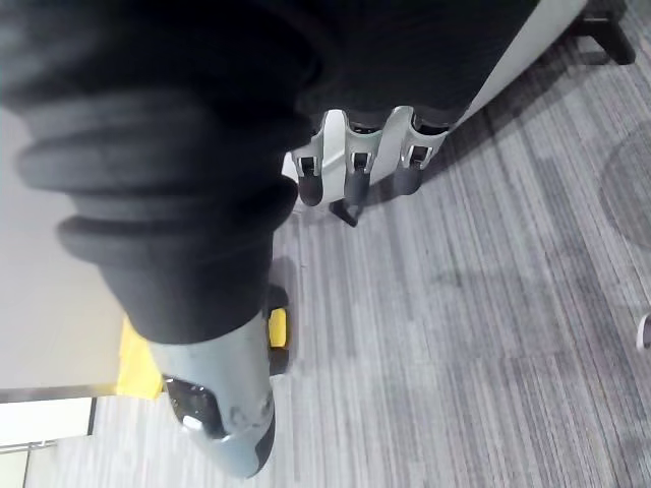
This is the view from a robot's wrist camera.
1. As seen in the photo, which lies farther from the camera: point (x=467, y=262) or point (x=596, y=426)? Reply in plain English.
Looks like point (x=467, y=262).
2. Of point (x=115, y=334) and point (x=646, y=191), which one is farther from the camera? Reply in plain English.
point (x=115, y=334)
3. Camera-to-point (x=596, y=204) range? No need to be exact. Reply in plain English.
Estimated at 51 centimeters.
